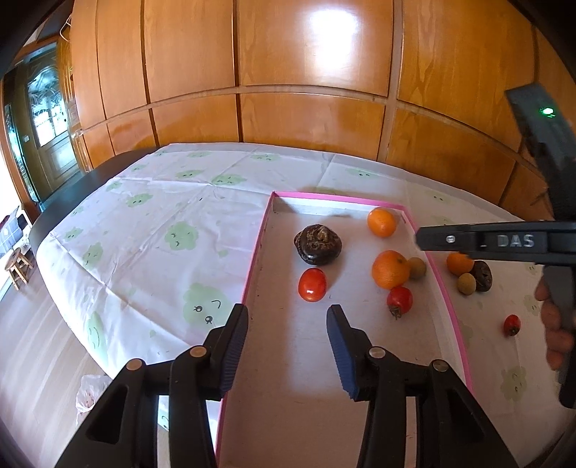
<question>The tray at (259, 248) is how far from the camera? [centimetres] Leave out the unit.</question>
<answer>22.1</answer>
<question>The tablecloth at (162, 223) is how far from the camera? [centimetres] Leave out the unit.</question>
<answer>28.9</answer>
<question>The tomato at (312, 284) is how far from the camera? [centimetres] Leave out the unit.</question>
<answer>18.4</answer>
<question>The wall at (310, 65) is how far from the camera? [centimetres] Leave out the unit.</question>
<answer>36.6</answer>
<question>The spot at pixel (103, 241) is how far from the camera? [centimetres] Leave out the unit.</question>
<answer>26.5</answer>
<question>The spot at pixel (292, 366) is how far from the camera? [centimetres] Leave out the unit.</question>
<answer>15.4</answer>
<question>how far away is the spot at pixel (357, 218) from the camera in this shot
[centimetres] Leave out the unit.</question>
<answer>28.9</answer>
